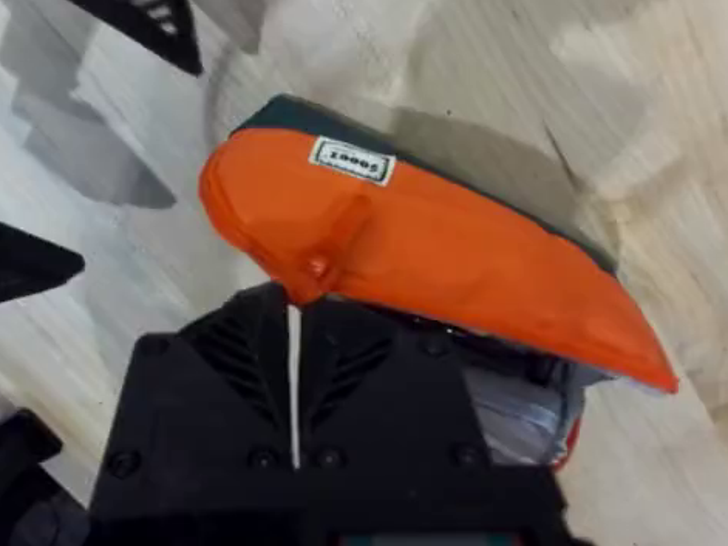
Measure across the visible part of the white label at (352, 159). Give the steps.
Real size ≈ 3.7 cm
Endpoints: (313, 147), (391, 172)
Apparent size = √((391 - 313)² + (172 - 147)²) = 82 px
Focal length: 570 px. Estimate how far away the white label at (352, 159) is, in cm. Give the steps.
Depth = focal length · real size / apparent size = 570 · 3.7 / 82 = 25.7 cm
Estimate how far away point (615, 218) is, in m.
0.288
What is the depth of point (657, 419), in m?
0.336
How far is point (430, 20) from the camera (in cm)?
26.4
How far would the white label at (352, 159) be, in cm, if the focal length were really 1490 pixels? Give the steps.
Depth = focal length · real size / apparent size = 1490 · 3.7 / 82 = 67.2 cm
